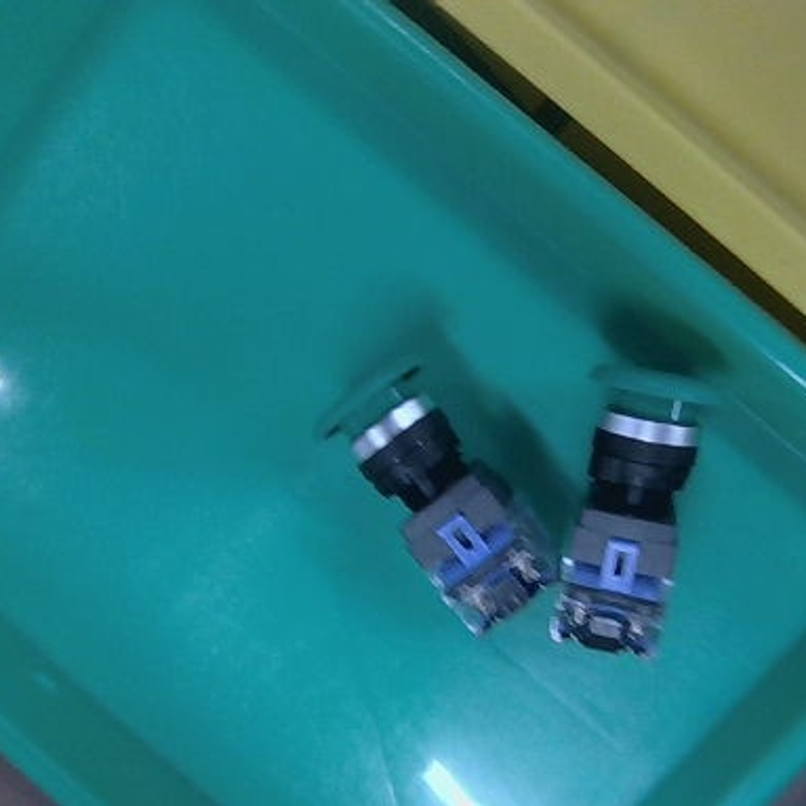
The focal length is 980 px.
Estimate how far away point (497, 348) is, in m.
0.297
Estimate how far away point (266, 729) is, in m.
0.319
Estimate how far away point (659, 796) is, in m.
0.304
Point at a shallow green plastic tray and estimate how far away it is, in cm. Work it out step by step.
Position in the image: (142, 230)
Edges: (46, 788), (578, 166)
Apparent size = √((578 - 46)² + (788 - 166)²) = 818 px
Actual size ≈ 24.7 cm
Depth = focal length · actual size / apparent size = 980 · 24.7 / 818 = 29.6 cm
